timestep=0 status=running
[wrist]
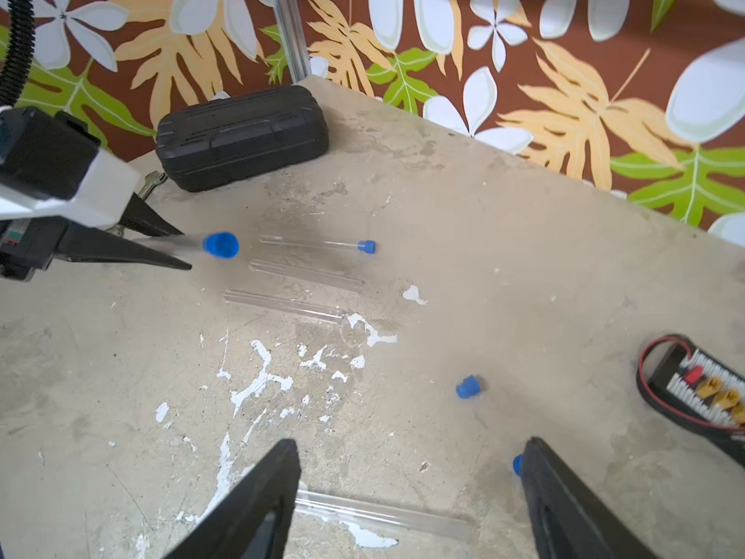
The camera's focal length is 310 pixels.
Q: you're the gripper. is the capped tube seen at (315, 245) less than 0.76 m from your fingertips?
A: Yep.
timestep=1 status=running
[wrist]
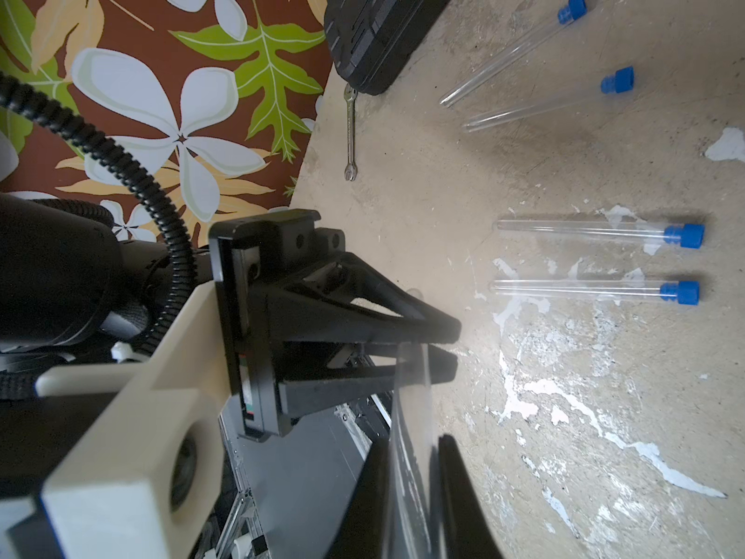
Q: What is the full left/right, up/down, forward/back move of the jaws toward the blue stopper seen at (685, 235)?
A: 0.190 m to the right, then 0.016 m up, then 0.145 m forward.
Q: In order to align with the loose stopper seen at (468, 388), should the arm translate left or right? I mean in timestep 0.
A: Right.
